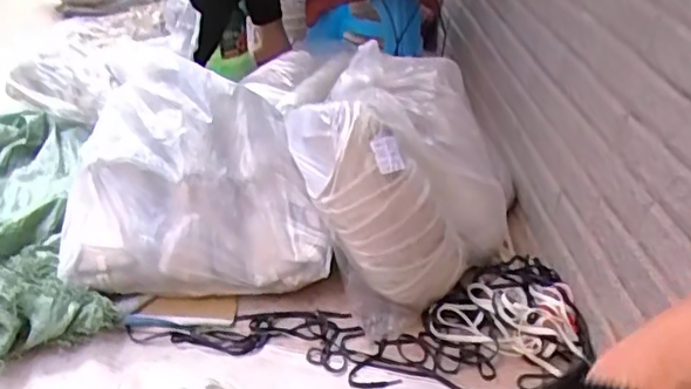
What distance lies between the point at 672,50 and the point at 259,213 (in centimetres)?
61.9

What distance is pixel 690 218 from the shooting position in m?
0.76

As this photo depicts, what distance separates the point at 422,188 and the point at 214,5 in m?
1.00

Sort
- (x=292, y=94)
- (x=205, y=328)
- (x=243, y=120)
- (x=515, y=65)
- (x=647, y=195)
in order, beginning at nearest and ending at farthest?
(x=647, y=195) < (x=205, y=328) < (x=243, y=120) < (x=292, y=94) < (x=515, y=65)

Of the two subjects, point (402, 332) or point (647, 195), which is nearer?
point (647, 195)

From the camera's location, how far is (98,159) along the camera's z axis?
1.04 metres

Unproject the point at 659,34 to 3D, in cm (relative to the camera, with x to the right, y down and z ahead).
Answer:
(39.2, -19.9, 83.0)

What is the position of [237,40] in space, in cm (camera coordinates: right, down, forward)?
(-30.2, -43.0, 185.8)

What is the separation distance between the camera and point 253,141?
109.8 centimetres

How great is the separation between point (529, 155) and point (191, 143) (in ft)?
2.08

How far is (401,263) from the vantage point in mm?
991

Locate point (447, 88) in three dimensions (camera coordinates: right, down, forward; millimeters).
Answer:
(174, -180, 1129)

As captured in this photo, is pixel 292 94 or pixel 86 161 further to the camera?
pixel 292 94

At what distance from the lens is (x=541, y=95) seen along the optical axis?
1258 mm

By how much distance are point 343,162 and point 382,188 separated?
0.225 feet

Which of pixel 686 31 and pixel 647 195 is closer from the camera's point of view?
pixel 686 31

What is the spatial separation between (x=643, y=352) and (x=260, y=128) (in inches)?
36.15

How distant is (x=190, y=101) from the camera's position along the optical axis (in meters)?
1.11

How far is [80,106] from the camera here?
60.35 inches

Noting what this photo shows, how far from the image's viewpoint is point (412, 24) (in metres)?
2.00

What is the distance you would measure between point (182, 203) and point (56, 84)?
2.299ft

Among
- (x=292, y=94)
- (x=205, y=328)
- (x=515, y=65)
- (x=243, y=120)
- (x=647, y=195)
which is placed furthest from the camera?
(x=515, y=65)

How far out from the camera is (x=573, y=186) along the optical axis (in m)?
1.08
